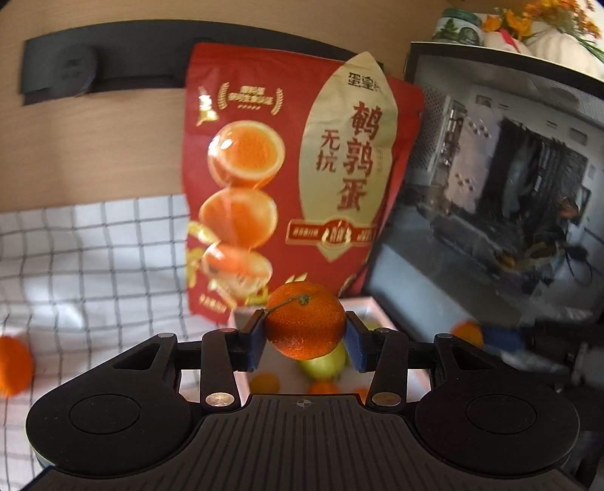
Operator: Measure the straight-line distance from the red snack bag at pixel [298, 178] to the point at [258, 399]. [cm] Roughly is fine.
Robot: 25 cm or so.
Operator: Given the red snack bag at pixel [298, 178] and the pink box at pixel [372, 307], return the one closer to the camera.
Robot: I'd say the red snack bag.
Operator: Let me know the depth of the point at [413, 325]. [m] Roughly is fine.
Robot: 0.37 m from the camera.
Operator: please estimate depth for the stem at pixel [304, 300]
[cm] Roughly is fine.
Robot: The camera is 13 cm from the stem at pixel [304, 300].
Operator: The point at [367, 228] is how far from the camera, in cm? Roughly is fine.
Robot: The camera is 34 cm from the point at [367, 228].
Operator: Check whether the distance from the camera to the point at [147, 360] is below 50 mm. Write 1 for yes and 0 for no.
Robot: 0
